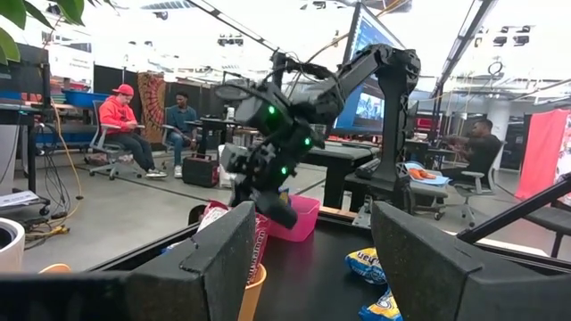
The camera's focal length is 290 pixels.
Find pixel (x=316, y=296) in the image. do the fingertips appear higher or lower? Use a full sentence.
In the image, the fingertips appear higher than pixel (x=316, y=296).

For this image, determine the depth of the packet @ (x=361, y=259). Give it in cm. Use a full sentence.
In camera coordinates, the packet @ (x=361, y=259) has a depth of 48.3 cm.

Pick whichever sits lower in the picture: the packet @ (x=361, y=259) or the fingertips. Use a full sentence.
In the picture, the packet @ (x=361, y=259) appears lower than the fingertips.

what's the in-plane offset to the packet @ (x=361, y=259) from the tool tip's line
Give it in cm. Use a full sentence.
Aligning the claw with the packet @ (x=361, y=259) in the gripper frame takes 11.2 cm to the right and 26.2 cm down.

